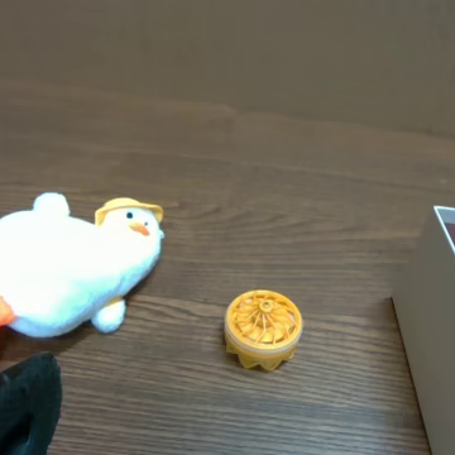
> Would you mind estimating how wide the yellow disc is in m? Return JSON.
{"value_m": 0.05}
> please estimate depth for the yellow disc
Give it in m. Return JSON.
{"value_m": 0.27}
> Quick one: depth of the duck in m? Return JSON.
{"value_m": 0.24}
